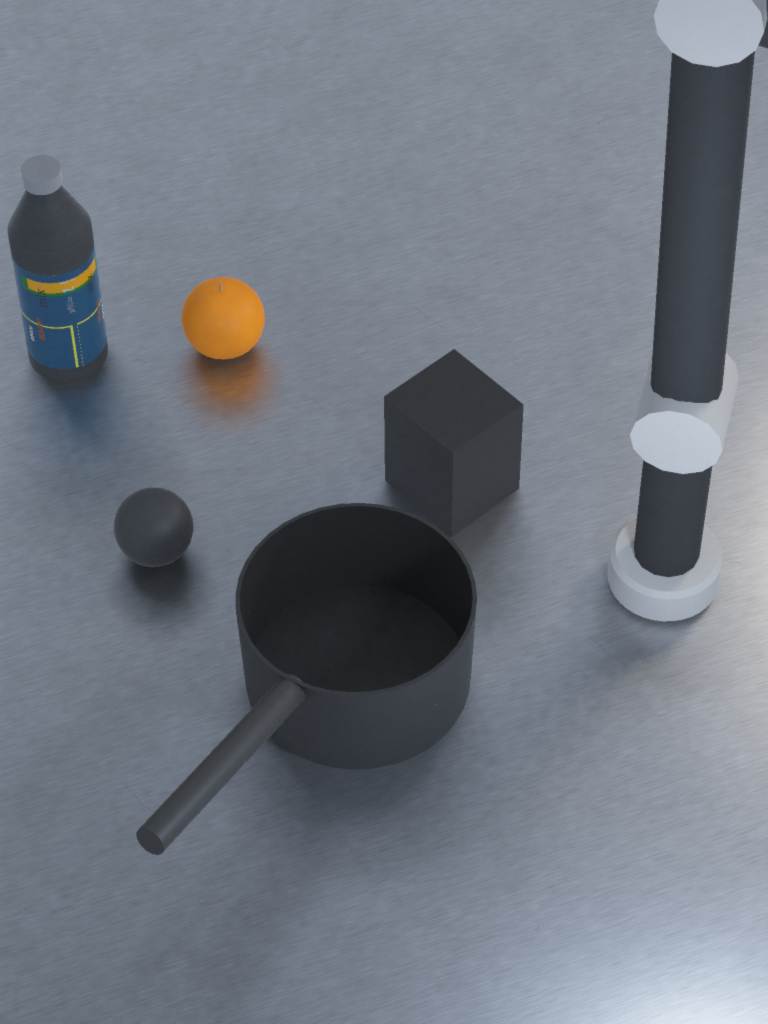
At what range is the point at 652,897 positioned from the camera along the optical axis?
177.3cm

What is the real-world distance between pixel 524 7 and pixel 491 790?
2.777 ft

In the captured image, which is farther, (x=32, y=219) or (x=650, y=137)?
(x=650, y=137)

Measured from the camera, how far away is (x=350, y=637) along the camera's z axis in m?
1.909

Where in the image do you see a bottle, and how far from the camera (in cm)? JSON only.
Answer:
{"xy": [56, 276], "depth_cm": 198.3}

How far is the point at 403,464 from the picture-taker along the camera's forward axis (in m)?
1.968

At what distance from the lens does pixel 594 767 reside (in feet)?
6.038

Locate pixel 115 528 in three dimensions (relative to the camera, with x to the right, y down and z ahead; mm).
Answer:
(-200, 12, 1932)

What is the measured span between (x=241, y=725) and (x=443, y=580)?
0.733 ft

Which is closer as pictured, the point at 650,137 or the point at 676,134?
the point at 676,134

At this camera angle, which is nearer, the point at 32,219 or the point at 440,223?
the point at 32,219

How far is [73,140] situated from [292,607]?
55.1cm

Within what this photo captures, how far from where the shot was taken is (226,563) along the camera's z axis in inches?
77.11

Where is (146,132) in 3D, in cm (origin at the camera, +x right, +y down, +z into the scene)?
(-20.7, -33.1, 225.9)

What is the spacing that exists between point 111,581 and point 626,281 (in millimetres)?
511

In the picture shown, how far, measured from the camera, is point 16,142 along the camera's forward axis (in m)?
2.253

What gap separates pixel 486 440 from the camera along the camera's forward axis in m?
1.919

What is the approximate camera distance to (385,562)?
75.38 inches

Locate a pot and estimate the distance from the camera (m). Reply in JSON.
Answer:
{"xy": [345, 634], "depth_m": 1.911}
